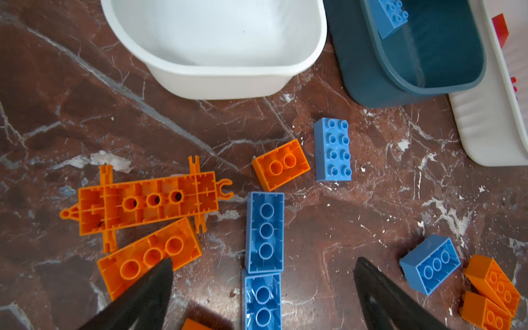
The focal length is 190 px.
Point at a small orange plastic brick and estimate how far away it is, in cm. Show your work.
Location: (283, 164)
Edge pixels: (258, 177), (304, 155)
Size in pixels = √((304 − 258)² + (177 − 155)²) = 51 px
Physical size ≈ 5.1 cm
Distance = focal length × physical size ÷ size in pixels = 190 × 5.1 ÷ 51 = 19.0 cm
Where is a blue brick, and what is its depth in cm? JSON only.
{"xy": [431, 261], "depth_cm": 21.0}
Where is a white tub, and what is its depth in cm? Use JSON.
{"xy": [217, 49], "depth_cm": 19.7}
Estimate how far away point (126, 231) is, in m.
0.156
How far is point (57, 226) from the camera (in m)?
0.145
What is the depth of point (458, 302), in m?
0.239
